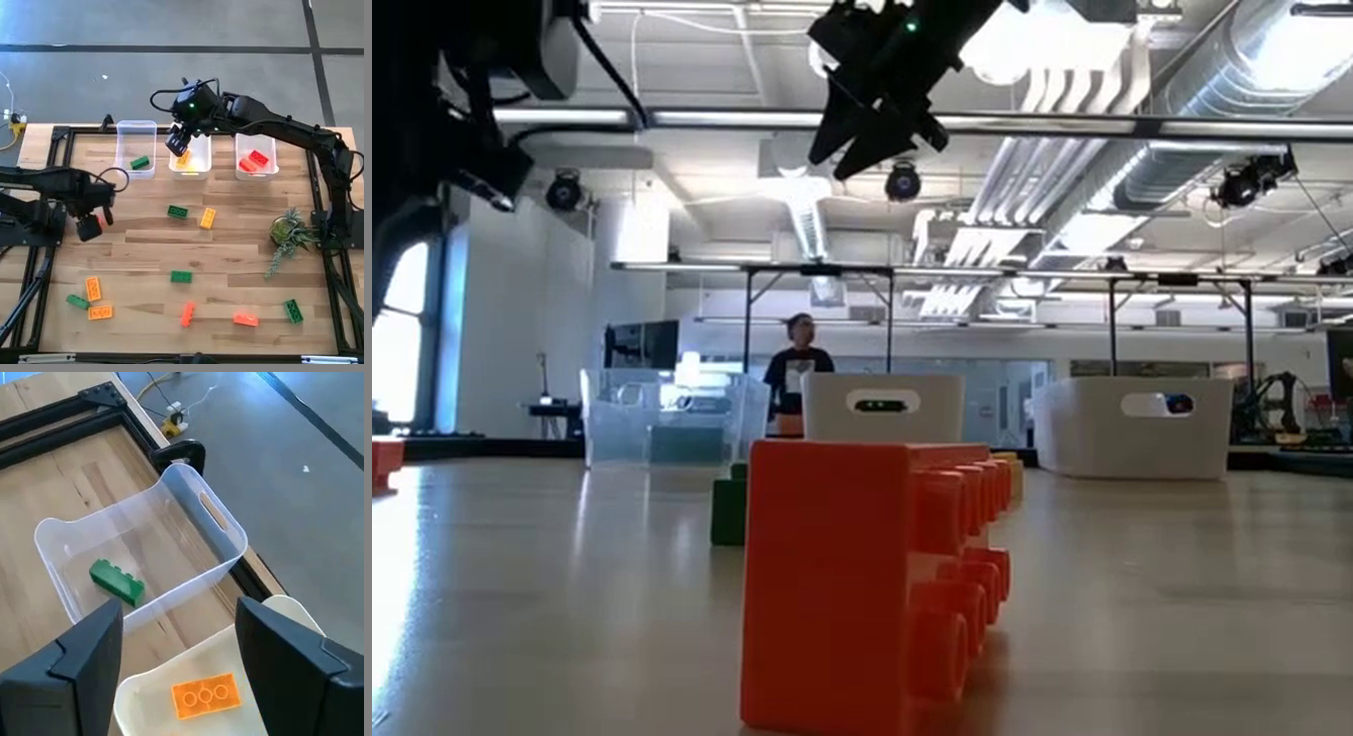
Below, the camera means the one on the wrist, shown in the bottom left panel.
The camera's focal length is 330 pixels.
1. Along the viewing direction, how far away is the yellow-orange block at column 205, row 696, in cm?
32.4 cm
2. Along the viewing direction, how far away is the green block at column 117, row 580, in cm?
36.6 cm
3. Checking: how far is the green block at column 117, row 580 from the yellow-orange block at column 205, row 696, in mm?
149 mm
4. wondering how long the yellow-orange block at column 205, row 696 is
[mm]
65 mm
